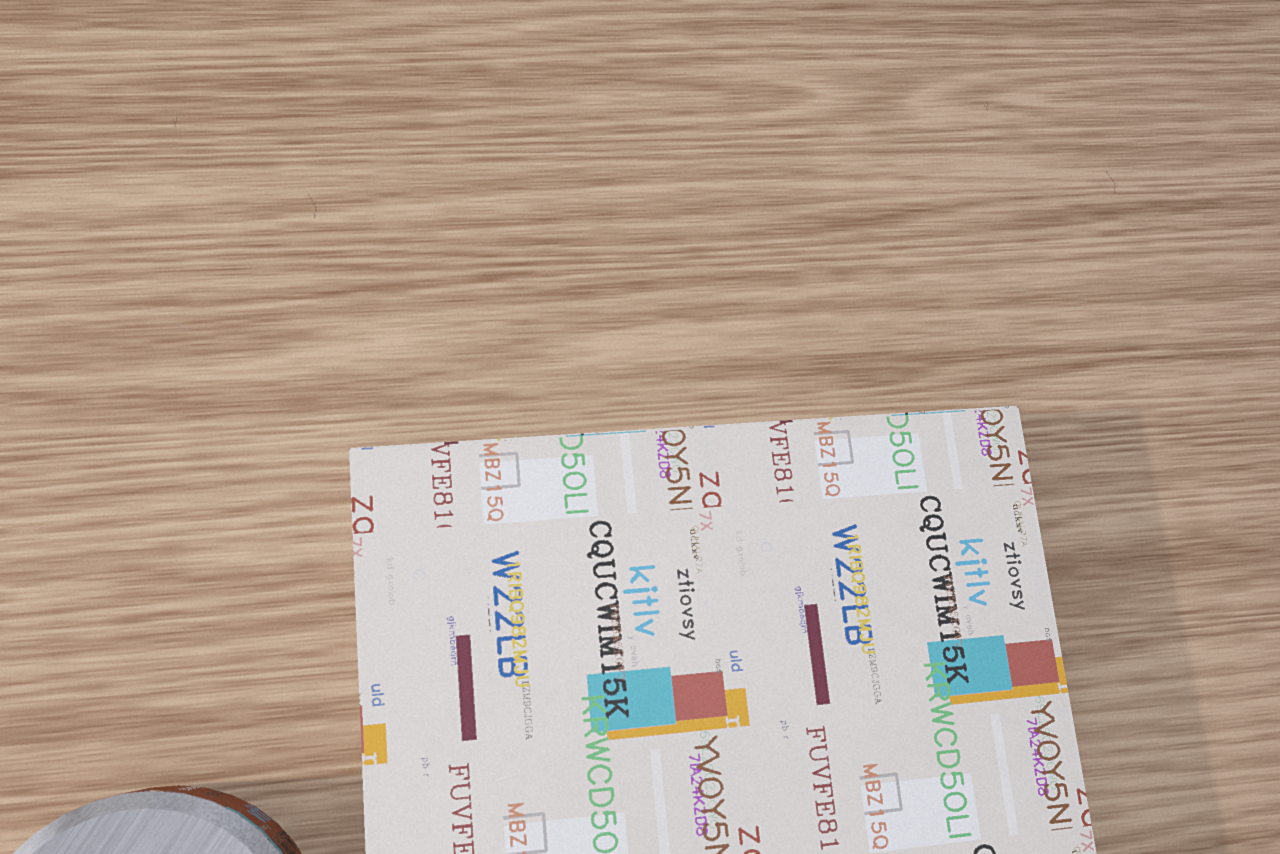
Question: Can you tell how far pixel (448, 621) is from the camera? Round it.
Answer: I'd say 0.33 meters.

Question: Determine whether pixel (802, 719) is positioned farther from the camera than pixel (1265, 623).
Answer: No

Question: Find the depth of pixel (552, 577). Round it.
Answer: I'd say 0.34 meters.

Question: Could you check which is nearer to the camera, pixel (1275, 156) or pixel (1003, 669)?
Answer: pixel (1003, 669)

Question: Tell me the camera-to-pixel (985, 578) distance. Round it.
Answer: Maybe 0.35 meters.

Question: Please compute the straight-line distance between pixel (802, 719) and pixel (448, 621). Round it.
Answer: Around 0.10 meters.

